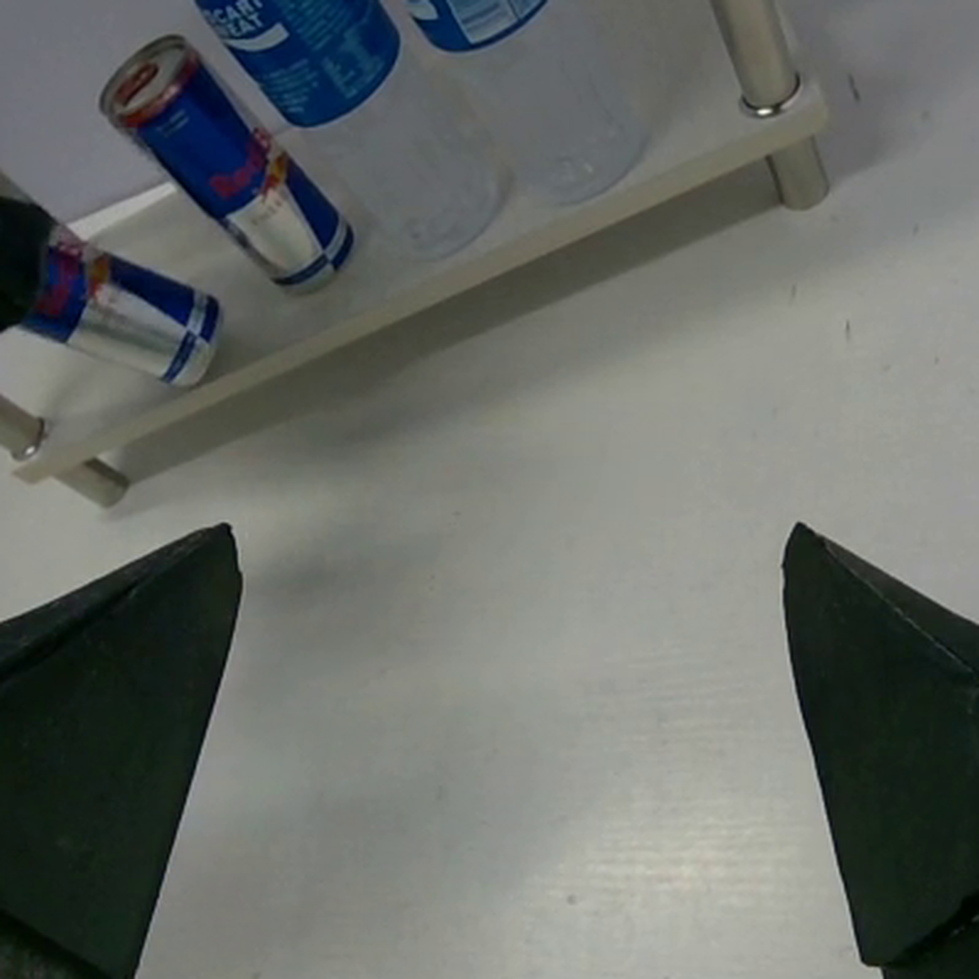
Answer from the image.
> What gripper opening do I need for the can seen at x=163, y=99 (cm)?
4.9
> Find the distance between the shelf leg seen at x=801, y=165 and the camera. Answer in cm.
46.5
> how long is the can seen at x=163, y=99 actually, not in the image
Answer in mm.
140
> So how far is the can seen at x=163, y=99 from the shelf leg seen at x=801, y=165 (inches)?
11.7
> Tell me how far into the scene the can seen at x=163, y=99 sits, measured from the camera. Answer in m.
0.426
